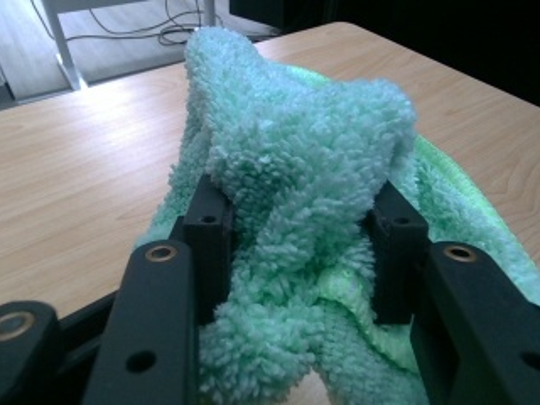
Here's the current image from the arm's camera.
How far back from the lens is the point at x=318, y=250 in cm?
That's 8.3 cm.
How far back from the lens is the point at x=21, y=58 in cm?
That's 169.2 cm.
How far back from the lens is the point at x=120, y=183 in cm?
That's 30.7 cm.
